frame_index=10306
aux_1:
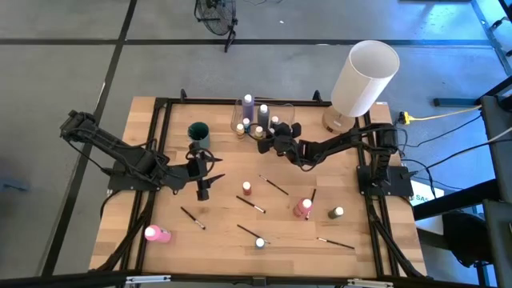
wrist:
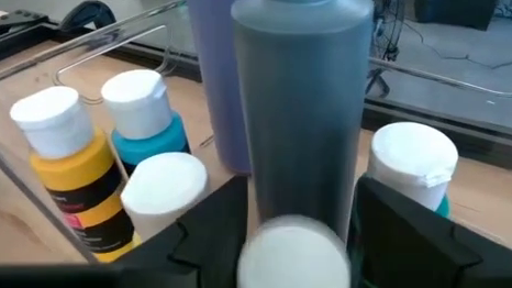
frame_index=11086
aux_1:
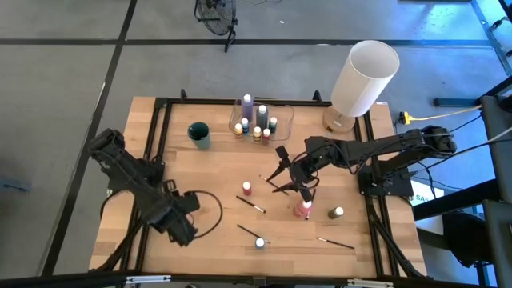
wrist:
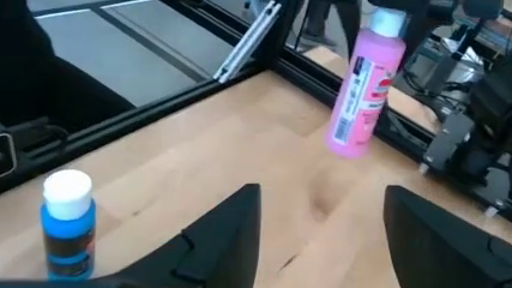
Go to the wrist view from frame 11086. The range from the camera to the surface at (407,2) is 31 centimeters.
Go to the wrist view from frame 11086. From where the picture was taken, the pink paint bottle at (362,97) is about 37 centimeters away.
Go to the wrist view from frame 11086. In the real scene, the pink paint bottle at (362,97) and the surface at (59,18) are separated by 233 centimeters, point to point.
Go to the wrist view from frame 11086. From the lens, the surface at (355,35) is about 37 centimeters away.
